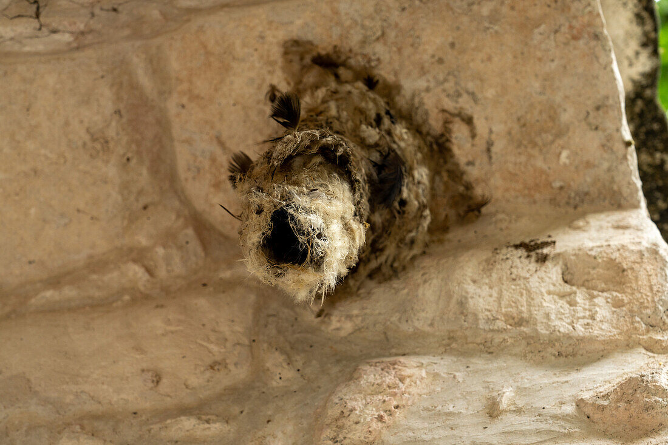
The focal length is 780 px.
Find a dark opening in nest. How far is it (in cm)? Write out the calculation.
Location: (284, 241)
Opposite edges: (274, 210), (293, 264)
Span in the image = √((293 - 274)² + (264 - 210)²) = 57 px
Actual span ≈ 4.4 cm
Distance = focal length · actual span / span in the image = 780 · 4.4 / 57 = 60.2 cm
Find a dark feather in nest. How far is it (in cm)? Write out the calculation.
Location: (388, 180)
Opposite edges: (382, 205), (393, 152)
Span in the image = √((393 - 382)² + (205 - 152)²) = 54 px
Actual span ≈ 5.1 cm
Distance = focal length · actual span / span in the image = 780 · 5.1 / 54 = 73.7 cm
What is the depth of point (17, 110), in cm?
77.6
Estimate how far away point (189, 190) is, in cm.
82.6
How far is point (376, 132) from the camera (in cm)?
76.3
